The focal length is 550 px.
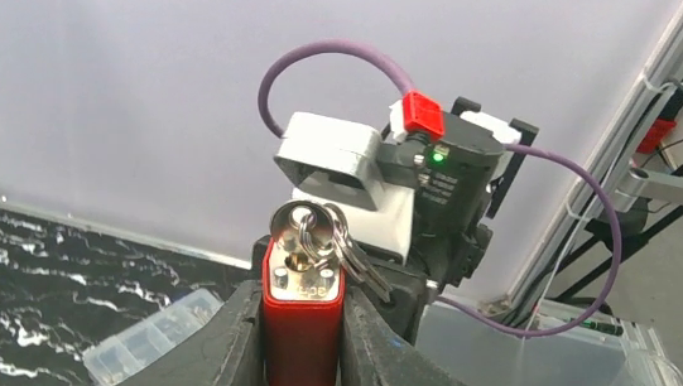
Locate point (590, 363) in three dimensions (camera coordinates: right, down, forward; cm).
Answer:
(41.7, 28.9, 92.1)

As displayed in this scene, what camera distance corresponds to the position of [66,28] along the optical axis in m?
0.774

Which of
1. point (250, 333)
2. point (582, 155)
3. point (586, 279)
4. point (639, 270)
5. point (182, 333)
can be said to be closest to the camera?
point (250, 333)

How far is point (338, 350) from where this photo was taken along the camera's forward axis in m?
0.122

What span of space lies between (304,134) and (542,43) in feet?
1.927

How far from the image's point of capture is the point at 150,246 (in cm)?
90.9

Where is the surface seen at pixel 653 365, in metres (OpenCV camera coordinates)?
(0.539, 0.299, 0.953)

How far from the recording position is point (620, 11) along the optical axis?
70.0cm

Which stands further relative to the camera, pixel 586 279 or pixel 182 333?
pixel 586 279

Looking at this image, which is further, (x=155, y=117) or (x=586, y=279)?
(x=586, y=279)

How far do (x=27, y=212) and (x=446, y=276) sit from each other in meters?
0.835

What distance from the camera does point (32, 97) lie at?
844mm

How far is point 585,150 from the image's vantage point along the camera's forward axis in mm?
802

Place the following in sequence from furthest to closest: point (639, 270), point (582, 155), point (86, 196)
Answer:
point (639, 270), point (86, 196), point (582, 155)

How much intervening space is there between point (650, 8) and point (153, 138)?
27.83 inches

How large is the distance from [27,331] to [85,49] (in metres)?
0.412

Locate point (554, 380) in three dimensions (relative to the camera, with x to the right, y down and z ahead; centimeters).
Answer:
(34.2, 30.2, 87.6)

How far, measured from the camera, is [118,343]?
69.9 cm

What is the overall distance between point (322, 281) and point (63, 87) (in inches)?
33.33

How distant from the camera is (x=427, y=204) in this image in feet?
0.953

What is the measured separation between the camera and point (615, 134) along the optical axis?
760 mm

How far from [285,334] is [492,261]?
86.7cm

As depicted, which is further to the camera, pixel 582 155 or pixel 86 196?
pixel 86 196
